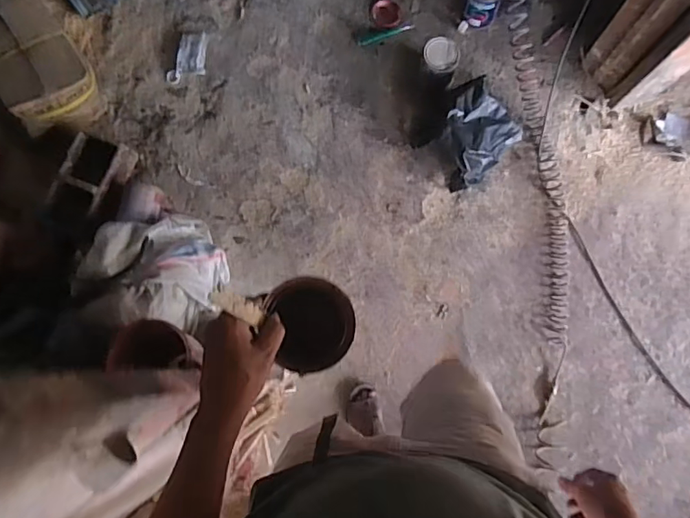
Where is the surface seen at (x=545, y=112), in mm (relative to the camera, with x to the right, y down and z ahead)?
(642, -468, 1624)

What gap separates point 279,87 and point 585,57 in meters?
0.996

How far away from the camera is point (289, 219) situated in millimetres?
1597

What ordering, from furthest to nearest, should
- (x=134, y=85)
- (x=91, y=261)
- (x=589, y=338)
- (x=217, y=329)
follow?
1. (x=134, y=85)
2. (x=589, y=338)
3. (x=91, y=261)
4. (x=217, y=329)

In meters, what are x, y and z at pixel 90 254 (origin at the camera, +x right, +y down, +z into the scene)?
(-0.688, -0.011, 1.383)

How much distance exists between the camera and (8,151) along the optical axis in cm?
171.5

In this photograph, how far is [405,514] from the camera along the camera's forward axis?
34.2 centimetres

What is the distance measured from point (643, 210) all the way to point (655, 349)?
441 millimetres

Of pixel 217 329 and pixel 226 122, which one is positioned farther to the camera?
pixel 226 122

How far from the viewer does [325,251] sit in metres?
1.584

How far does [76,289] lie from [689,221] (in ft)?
6.165

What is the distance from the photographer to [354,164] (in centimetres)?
163.0

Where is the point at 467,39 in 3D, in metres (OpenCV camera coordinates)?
(0.412, -0.738, 1.701)

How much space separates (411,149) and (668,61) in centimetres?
74.1

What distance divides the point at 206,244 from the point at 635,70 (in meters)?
1.368

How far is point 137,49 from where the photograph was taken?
173.0 centimetres

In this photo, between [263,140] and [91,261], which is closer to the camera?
[91,261]

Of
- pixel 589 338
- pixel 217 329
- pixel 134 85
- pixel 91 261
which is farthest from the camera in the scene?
pixel 134 85

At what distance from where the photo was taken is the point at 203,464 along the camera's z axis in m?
0.481

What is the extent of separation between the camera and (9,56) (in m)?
1.523

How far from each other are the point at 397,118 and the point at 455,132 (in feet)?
0.716

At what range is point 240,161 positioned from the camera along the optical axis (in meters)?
1.643
